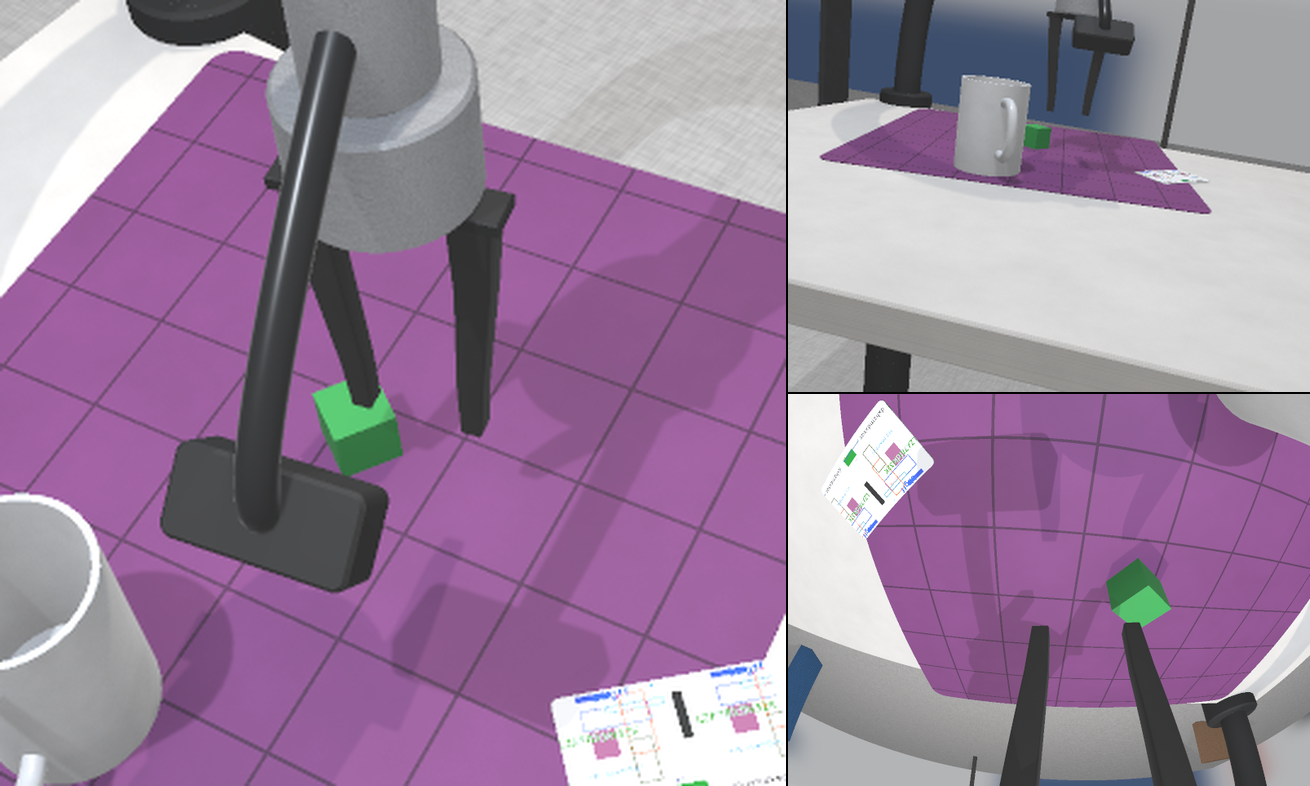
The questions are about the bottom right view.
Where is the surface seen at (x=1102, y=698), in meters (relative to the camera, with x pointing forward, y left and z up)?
(0.302, -0.062, -0.129)

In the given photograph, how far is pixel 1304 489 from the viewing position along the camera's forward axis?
4.87 inches

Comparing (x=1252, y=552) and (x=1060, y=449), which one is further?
(x=1252, y=552)

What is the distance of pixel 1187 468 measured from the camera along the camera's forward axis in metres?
0.131

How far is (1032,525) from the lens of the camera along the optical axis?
16.1cm

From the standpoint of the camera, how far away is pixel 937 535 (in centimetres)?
16.7

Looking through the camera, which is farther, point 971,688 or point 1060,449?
point 971,688

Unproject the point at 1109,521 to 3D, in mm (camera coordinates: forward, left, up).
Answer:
(157, -36, 41)

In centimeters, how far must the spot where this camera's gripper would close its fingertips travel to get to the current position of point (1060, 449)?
9.7

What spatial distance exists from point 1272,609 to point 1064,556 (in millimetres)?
211

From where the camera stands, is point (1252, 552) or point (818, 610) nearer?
point (1252, 552)

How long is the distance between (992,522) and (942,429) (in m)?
0.064

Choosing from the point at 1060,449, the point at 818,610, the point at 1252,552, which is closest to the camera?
the point at 1060,449

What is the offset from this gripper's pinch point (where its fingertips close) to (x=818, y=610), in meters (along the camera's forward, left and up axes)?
(0.085, 0.276, -0.001)

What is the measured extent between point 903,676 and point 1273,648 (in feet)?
6.194

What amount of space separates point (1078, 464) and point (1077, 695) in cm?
25.0

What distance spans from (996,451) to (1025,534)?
5.4 cm

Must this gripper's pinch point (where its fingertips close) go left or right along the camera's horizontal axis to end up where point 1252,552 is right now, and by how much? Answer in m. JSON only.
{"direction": "right", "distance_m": 0.132}

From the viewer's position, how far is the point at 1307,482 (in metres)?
0.119

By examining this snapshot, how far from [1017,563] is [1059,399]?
0.345 ft

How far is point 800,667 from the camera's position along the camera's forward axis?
4.491 feet

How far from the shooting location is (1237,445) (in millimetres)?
116

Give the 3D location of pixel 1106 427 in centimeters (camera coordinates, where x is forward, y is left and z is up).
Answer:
(12.1, -2.9, 8.3)

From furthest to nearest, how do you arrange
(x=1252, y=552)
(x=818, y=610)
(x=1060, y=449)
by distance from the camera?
(x=818, y=610)
(x=1252, y=552)
(x=1060, y=449)

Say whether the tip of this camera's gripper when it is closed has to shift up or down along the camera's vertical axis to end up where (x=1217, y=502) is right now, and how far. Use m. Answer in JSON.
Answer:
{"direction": "up", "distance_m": 0.076}

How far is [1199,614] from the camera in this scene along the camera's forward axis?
0.207 metres

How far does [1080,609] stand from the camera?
20.6 centimetres
